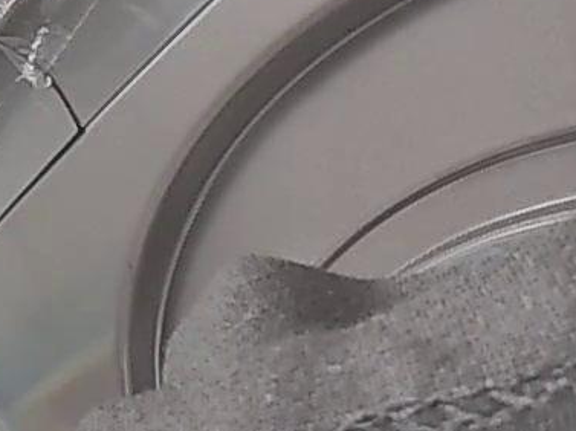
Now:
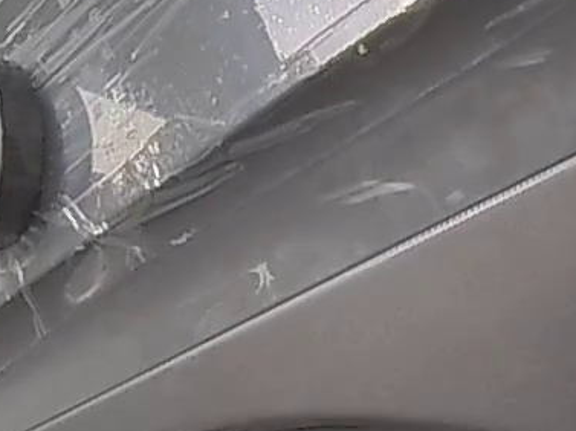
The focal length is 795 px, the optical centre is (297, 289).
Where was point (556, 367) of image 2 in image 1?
out of view
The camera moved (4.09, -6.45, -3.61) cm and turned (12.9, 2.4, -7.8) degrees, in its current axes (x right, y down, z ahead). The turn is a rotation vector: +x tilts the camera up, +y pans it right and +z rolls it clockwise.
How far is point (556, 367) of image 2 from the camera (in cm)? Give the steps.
Same point in image 1: out of view, so can't triangulate
Estimated depth ≈ 15.9 cm
